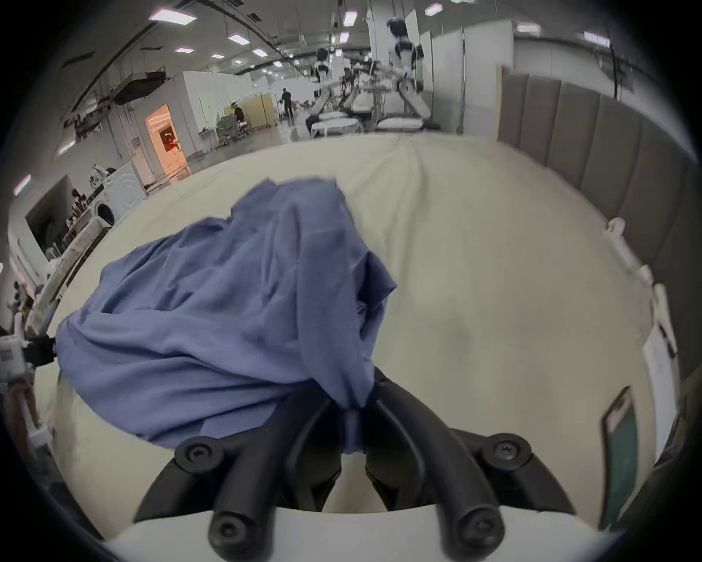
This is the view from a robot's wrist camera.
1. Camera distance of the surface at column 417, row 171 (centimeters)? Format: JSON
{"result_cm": 34.6}
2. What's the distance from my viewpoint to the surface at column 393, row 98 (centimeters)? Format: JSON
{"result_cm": 350.8}
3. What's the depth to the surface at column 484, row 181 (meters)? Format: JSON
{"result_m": 0.313}
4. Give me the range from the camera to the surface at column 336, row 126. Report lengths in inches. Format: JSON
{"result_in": 40.5}
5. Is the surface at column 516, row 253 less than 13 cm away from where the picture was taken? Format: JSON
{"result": false}
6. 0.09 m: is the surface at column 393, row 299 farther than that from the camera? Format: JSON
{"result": true}
